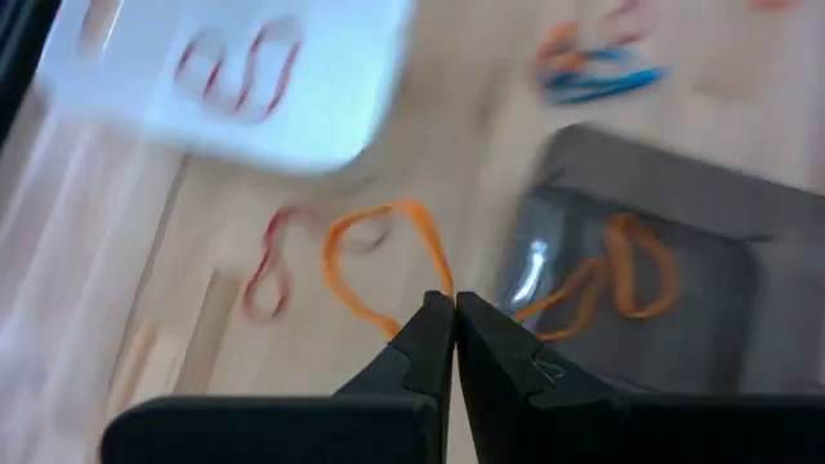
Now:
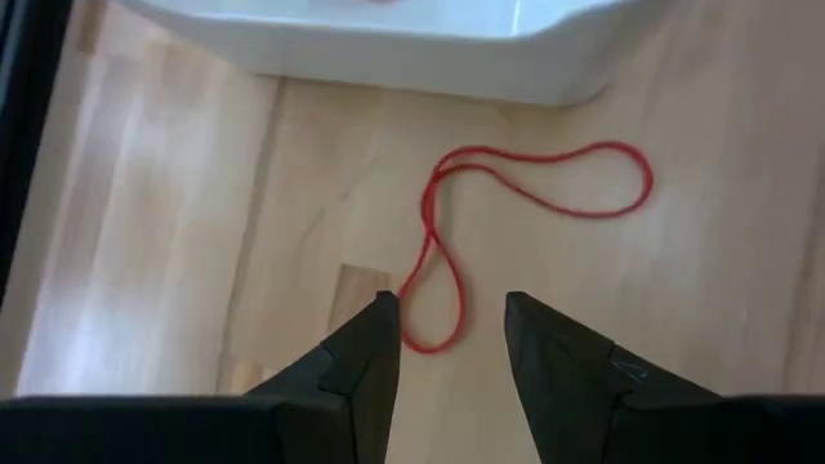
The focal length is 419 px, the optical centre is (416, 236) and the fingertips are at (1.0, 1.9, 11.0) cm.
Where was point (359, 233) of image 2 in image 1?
[226, 252]
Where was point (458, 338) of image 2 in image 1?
[280, 311]
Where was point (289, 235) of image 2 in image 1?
[182, 250]
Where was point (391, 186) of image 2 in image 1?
[248, 226]
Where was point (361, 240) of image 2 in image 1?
[227, 256]
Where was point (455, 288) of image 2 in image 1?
[280, 284]
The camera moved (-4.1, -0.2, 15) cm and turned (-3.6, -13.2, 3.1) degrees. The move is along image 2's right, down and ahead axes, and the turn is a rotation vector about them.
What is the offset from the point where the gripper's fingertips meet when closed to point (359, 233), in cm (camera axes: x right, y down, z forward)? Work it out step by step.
In image 1: (226, 252)
Lens distortion: small, but the shift is too small to rely on once the turn is undone
Estimated depth ≈ 17.7 cm
Right of the camera = (x - centre x) × depth / focal length = (359 - 416) × 17.7 / 419 = -2.4 cm
Down from the camera = (y - centre y) × depth / focal length = (233 - 236) × 17.7 / 419 = -0.1 cm
Offset = (right, down, depth) - fingertips = (-2.4, -0.1, 17.7) - (1.0, 1.9, 11.0) = (-3.4, -2.0, 6.7) cm
Would closing now pinch that exact spot? no
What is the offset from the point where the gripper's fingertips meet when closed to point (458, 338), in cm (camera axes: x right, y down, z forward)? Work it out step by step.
In image 1: (280, 311)
Lens distortion: small
Without the rotation = (280, 311) rotated by (3.6, 13.2, -3.1) degrees = (385, 286)
Parallax in x = 385 - 458 = -73 px
Pixels from centre = 385 - 416 = -31 px
Depth = (focal length × move right - pixels from centre × move ahead) / parallax = (419 × (-4.1) - (-31) × 15) / (-73) = (-1717.9 - (-465)) / (-73) = -1252.9 / (-73) = 17.2 cm
Right of the camera = (x - centre x) × depth / focal length = (458 - 416) × 17.2 / 419 = 1.7 cm
Down from the camera = (y - centre y) × depth / focal length = (338 - 236) × 17.2 / 419 = 4.2 cm
Offset = (right, down, depth) - fingertips = (1.7, 4.2, 17.2) - (1.0, 1.9, 11.0) = (0.7, 2.3, 6.2) cm
Would closing now pinch that exact spot? no
